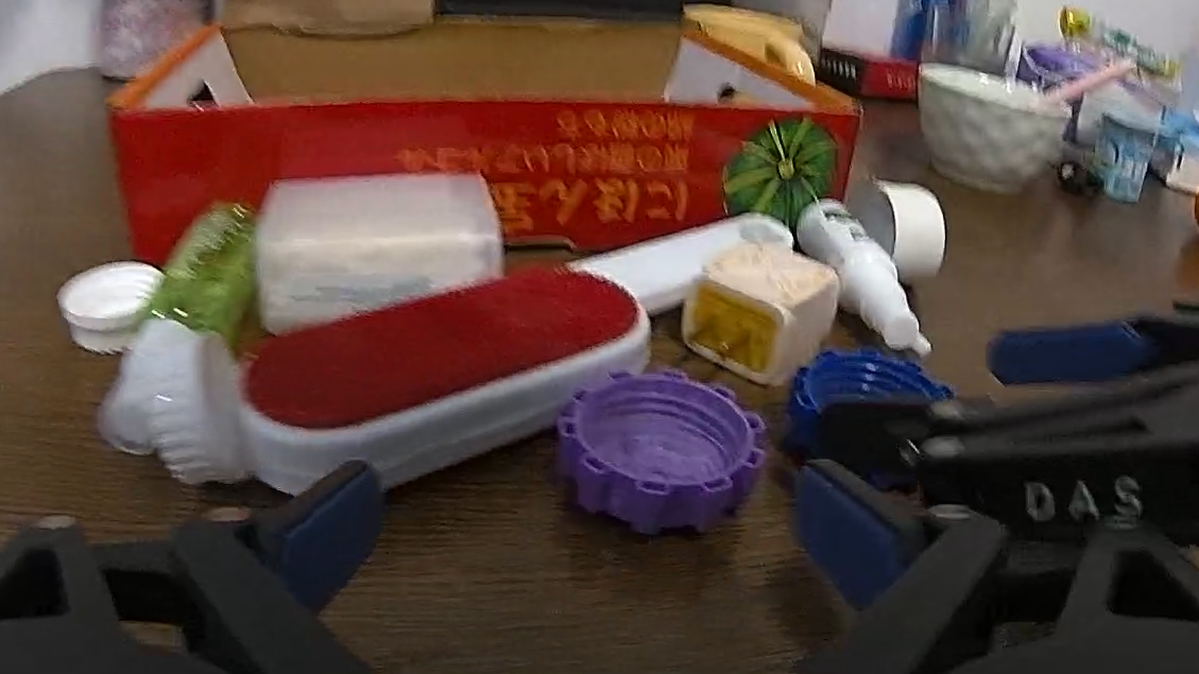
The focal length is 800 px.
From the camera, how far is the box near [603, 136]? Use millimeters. 326 millimeters
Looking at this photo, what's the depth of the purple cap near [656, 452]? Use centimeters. 20.9 centimeters
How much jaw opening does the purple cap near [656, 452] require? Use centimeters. 5.3 centimeters
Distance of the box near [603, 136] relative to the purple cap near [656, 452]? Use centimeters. 15.7 centimeters
